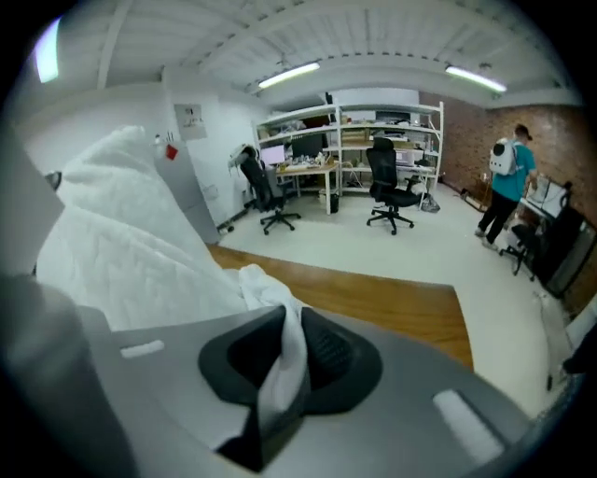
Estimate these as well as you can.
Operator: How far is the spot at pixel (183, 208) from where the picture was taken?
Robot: approximately 112.8 centimetres
